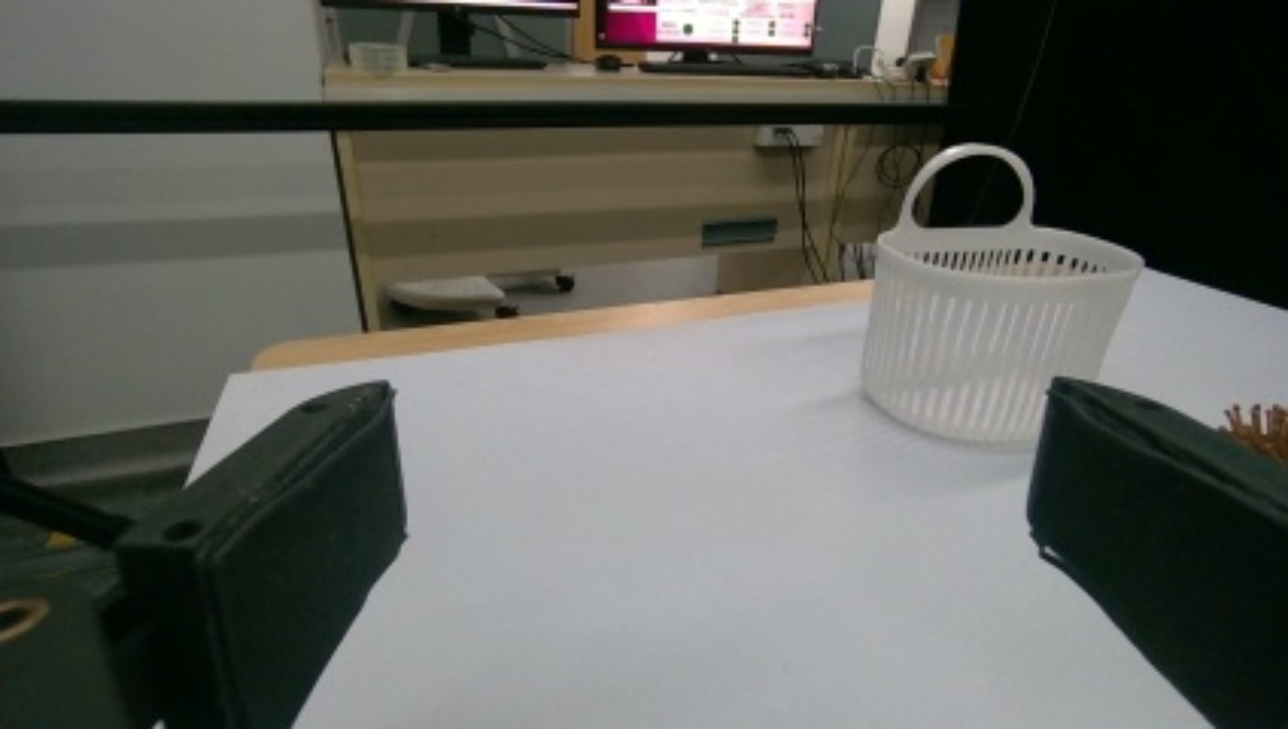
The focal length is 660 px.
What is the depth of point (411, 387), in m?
0.388
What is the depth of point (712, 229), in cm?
163.9
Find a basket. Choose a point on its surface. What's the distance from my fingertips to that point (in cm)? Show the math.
Where the fingertips would meet: at (700, 408), depth ≈ 11.4 cm
Basket: at (1000, 299), depth ≈ 30.8 cm
Forward = object depth - fingertip depth = 30.8 - 11.4 = 19.4 cm
Right of the fingertips ≈ 15.8 cm
Down from the fingertips ≈ -3.8 cm
Distance = √(forward² + right² + down²) = √(19.4² + 15.8² + (-3.8)²) = 25.3 cm
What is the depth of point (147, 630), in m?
0.056
